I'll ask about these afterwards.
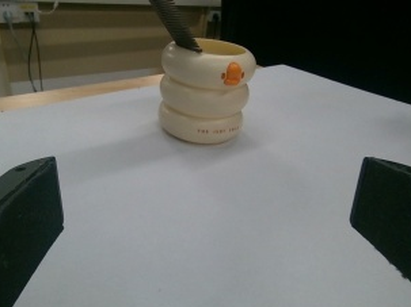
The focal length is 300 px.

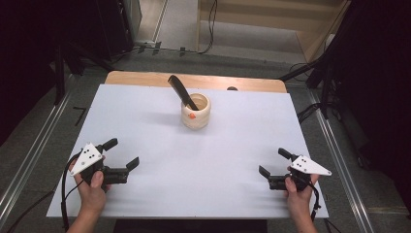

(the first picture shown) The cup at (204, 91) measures ten centimetres across.
